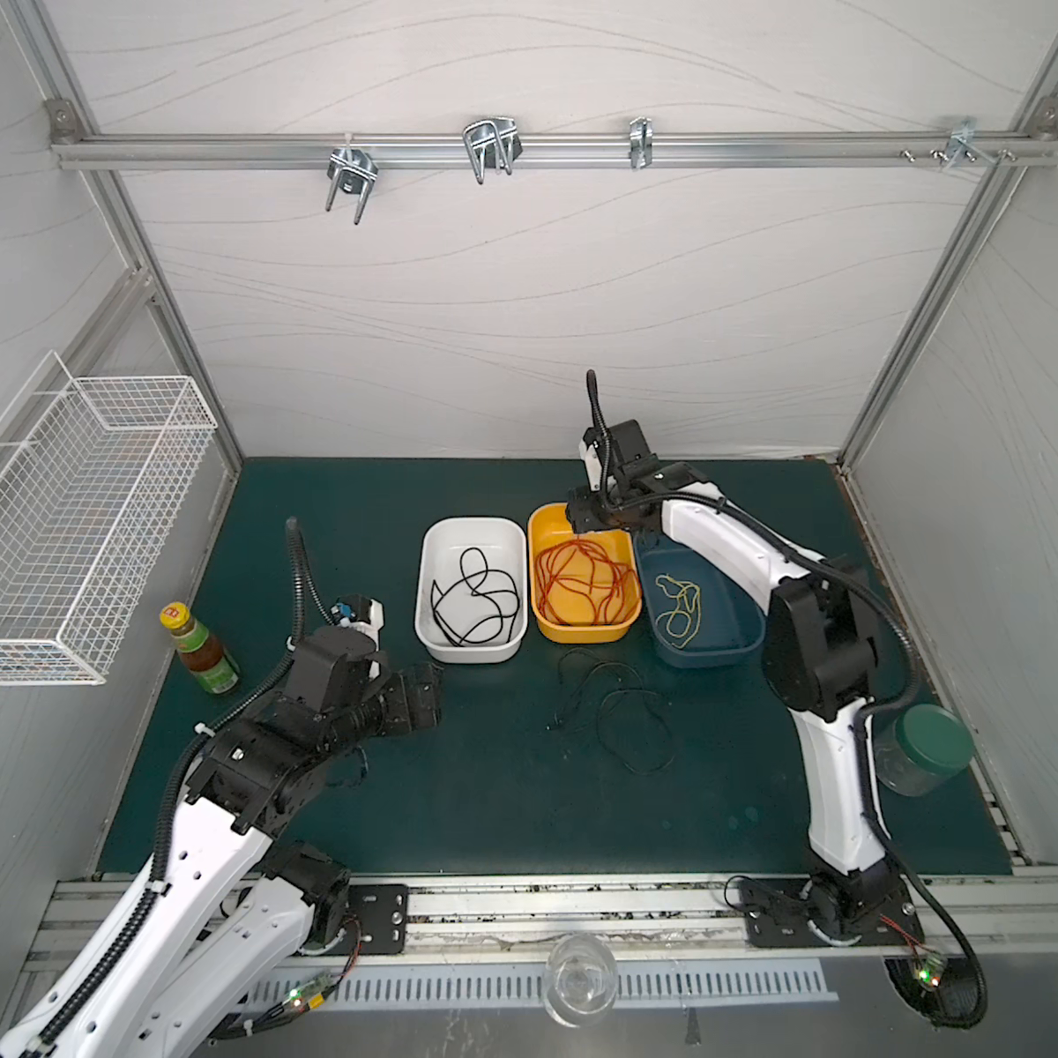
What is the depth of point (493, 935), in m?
0.74
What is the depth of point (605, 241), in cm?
93.6
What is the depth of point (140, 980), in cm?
41.7
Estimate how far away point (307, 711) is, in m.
0.54
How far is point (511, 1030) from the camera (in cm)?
69.0
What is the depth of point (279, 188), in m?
0.88
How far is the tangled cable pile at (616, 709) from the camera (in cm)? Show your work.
Physical size ≈ 17.2 cm
Opposite edges: (560, 680), (671, 738)
Size in the image = √((671 - 560)² + (738 - 680)²) = 125 px
Focal length ≈ 640 px
Distance from the camera = focal length × physical size / size in the image = 640 × 17.2 / 125 = 88.1 cm
